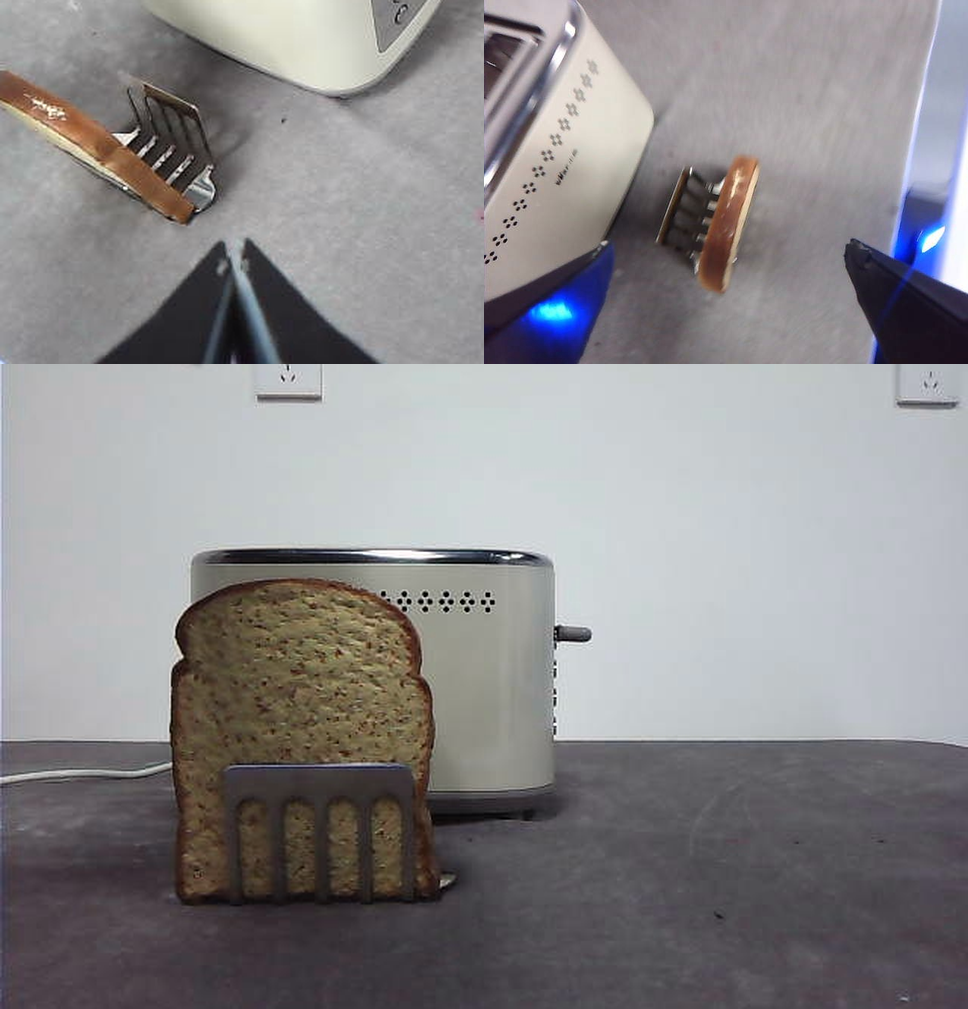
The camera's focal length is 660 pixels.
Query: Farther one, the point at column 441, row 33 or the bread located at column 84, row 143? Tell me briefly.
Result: It would be the point at column 441, row 33.
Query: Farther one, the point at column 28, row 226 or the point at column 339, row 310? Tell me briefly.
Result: It would be the point at column 28, row 226.
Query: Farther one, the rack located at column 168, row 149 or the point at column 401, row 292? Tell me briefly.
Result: It would be the rack located at column 168, row 149.
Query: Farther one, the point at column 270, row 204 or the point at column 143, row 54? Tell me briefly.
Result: It would be the point at column 143, row 54.
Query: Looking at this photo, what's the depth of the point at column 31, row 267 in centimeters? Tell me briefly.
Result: Roughly 49.4cm.
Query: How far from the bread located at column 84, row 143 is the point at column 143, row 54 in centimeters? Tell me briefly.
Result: Around 21.9cm, point to point.
